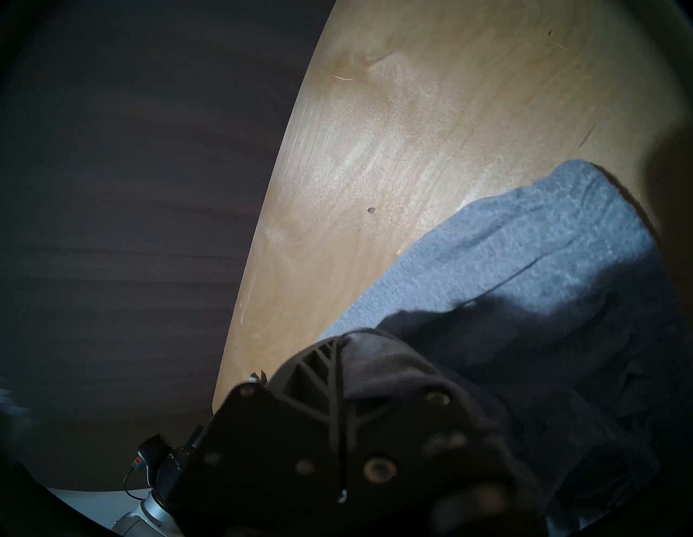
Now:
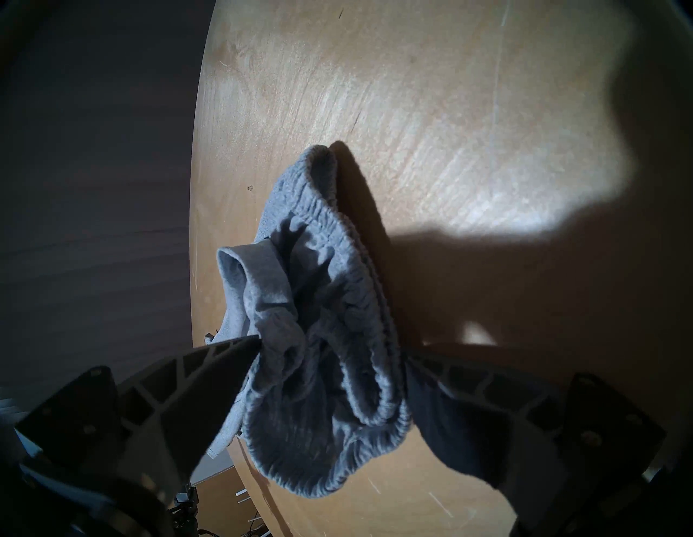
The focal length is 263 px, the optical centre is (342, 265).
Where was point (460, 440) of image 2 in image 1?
on the gripper
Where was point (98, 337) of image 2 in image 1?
[113, 351]
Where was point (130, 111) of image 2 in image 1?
[192, 132]
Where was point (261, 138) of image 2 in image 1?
[401, 155]
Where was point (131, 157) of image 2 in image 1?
[186, 177]
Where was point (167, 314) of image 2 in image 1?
[188, 339]
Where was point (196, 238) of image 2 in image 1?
[257, 265]
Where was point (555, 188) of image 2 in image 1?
out of view
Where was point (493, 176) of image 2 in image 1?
out of view
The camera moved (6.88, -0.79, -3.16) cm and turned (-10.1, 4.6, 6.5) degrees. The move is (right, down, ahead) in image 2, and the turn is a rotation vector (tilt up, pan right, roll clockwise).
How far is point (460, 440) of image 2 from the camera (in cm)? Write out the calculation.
Match in image 1: it moves with the camera, so can't triangulate
Depth by eye ~ 6.3 cm
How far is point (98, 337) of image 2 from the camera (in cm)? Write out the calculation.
Match in image 1: (113, 351)
Lens distortion: too large to triangulate
Depth by eye ~ 113.8 cm
